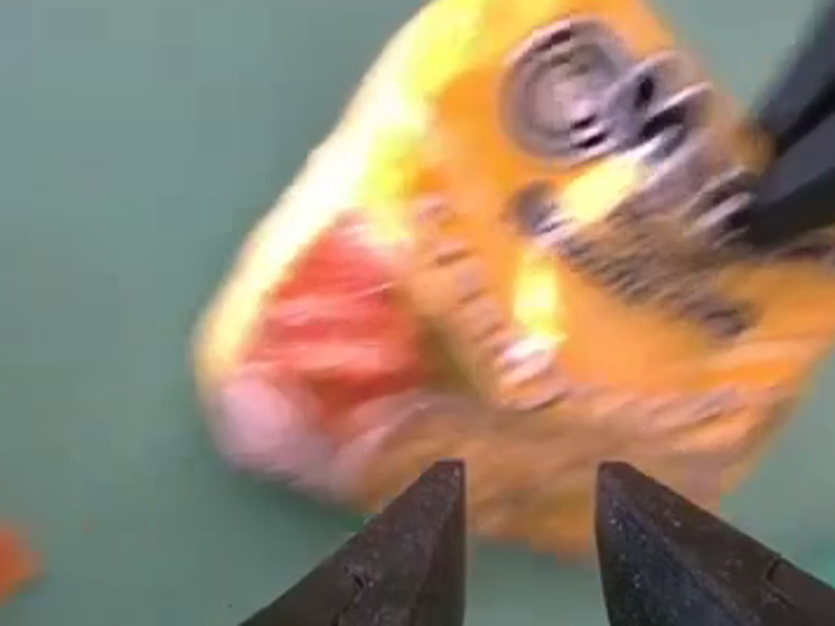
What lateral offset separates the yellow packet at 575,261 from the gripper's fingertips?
right 9 mm
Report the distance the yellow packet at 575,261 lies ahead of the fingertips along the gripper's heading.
32 mm
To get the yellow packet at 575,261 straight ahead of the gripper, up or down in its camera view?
up
